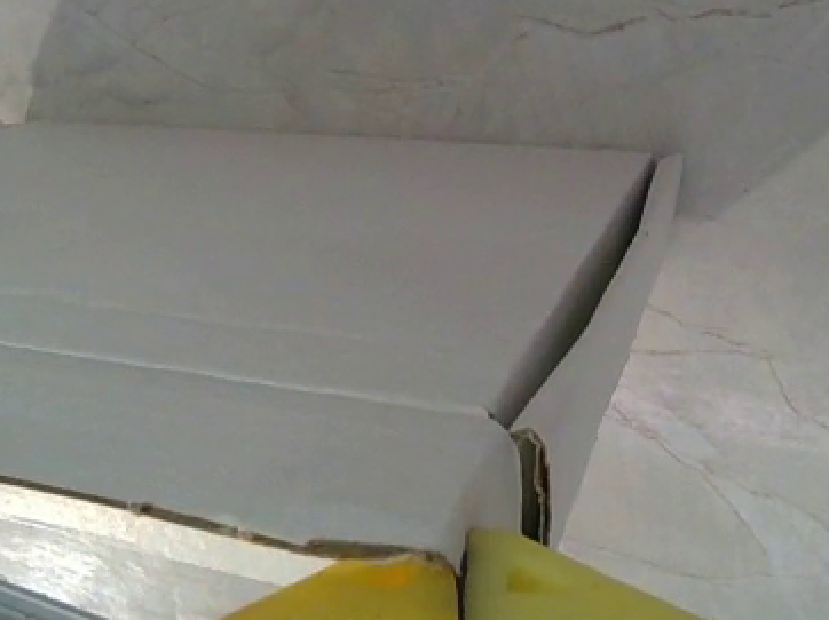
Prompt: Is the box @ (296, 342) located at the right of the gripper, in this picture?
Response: no

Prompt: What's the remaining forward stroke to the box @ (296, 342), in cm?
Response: 3 cm

